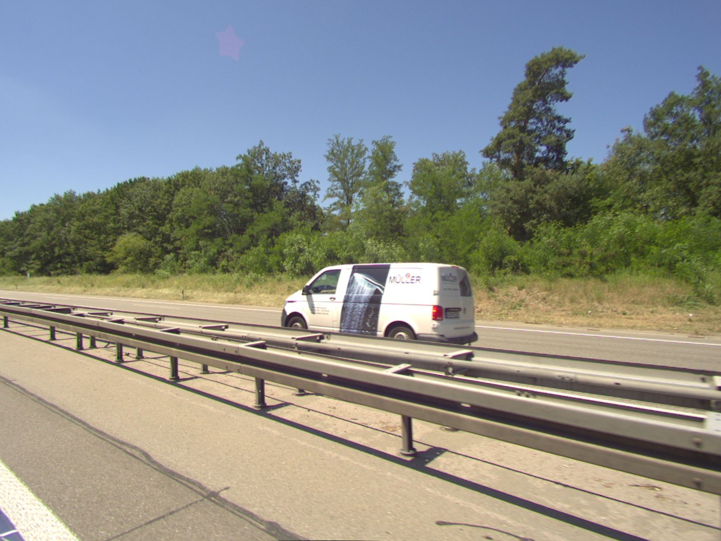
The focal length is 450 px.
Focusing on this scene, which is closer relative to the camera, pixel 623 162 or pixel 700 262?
pixel 700 262

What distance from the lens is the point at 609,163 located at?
43.4 meters

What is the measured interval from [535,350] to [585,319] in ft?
3.03

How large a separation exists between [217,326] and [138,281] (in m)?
44.0

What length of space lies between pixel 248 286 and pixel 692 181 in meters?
34.1

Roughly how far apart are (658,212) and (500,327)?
102 feet

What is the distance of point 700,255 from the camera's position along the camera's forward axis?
79.8 ft

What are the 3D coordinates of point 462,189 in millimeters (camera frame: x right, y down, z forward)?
(9663, -7636, 44106)

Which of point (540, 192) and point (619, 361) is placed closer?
point (619, 361)

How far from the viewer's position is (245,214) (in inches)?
2316

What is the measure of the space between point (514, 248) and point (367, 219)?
14.3 meters

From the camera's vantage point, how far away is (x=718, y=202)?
3105cm

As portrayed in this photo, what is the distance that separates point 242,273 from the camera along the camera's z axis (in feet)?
152

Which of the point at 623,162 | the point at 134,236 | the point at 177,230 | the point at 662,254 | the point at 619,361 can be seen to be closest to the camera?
the point at 619,361

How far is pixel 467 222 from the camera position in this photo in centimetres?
3468

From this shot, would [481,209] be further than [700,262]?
Yes

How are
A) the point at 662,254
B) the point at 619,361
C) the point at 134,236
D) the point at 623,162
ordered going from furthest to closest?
the point at 134,236
the point at 623,162
the point at 662,254
the point at 619,361

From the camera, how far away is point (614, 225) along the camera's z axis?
27322 millimetres

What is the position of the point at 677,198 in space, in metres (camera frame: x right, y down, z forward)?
(22.10, -4.92, 33.13)

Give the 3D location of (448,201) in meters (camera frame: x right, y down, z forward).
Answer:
(8.12, -6.28, 42.57)

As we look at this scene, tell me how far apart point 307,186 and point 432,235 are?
37734 millimetres

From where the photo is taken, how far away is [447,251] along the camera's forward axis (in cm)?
3565

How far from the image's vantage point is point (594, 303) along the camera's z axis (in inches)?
281
